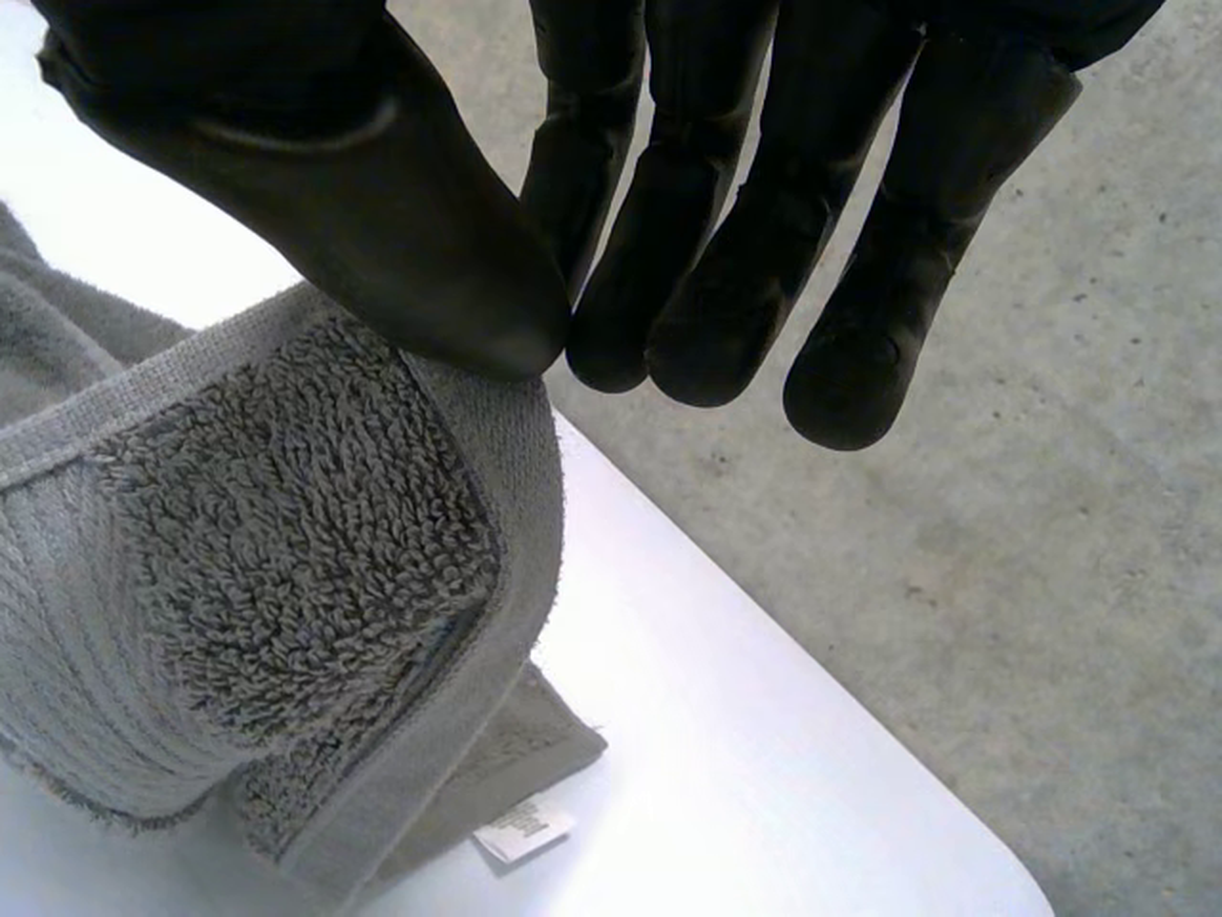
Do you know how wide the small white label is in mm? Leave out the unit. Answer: 18
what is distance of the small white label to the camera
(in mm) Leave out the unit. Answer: 317
